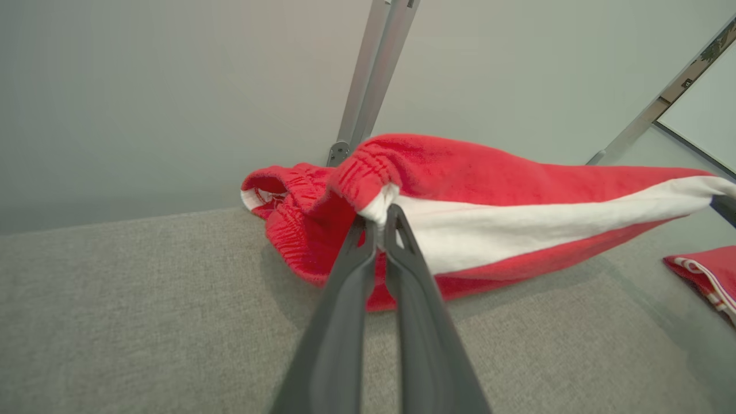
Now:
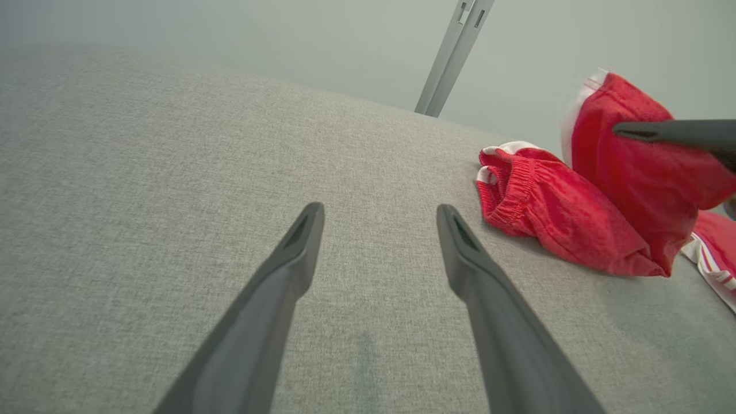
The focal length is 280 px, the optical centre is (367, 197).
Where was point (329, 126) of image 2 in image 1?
out of view
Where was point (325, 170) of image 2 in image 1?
out of view
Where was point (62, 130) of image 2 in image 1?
out of view
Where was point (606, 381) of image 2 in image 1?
out of view
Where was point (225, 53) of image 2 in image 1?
out of view
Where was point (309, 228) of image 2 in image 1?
moved
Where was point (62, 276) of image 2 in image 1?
out of view
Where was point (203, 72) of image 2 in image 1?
out of view
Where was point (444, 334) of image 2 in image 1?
out of view
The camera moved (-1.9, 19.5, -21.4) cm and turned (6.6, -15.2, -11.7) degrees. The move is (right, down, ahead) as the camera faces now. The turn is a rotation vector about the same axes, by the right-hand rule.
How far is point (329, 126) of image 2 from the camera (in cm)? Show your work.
Match in image 1: out of view, so can't triangulate
Depth by eye ≈ 30.0 cm
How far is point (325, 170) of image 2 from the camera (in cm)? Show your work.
Match in image 1: out of view, so can't triangulate
Depth by eye ≈ 24.2 cm
